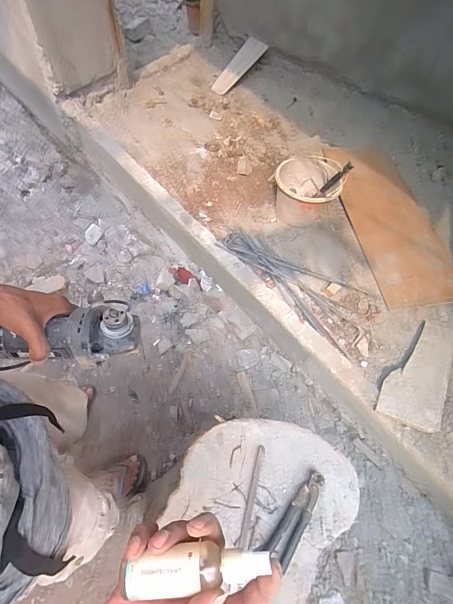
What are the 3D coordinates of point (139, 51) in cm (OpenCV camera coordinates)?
(-54.7, -156.3, 204.2)

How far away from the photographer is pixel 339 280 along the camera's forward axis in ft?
4.272

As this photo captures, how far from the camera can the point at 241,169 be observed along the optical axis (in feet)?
5.285

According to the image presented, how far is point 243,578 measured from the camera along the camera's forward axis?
0.806ft

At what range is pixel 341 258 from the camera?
134.3cm

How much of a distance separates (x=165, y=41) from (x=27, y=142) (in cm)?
114.9

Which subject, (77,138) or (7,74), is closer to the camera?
(77,138)

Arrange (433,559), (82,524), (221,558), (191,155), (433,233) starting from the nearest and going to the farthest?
(221,558) < (82,524) < (433,559) < (433,233) < (191,155)

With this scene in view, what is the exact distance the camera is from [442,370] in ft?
3.497

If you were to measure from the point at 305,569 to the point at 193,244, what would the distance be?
1.131 meters

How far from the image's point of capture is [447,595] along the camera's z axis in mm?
977

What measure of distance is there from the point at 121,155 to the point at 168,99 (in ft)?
1.878

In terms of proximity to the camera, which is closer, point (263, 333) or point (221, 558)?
point (221, 558)

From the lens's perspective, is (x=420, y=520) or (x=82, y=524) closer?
(x=82, y=524)

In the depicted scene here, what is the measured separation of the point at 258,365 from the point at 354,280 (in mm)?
518

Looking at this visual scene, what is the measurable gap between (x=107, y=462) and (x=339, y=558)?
0.837 meters

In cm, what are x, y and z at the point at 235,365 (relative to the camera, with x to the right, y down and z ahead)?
(3.5, 26.4, 131.7)

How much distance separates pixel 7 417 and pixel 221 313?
992mm

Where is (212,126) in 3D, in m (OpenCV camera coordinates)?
(-0.078, -0.947, 1.764)

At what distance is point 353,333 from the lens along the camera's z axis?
3.977ft

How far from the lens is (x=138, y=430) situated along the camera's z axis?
118.1 cm

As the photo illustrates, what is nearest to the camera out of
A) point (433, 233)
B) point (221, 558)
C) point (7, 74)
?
point (221, 558)

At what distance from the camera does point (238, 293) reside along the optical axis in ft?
4.241
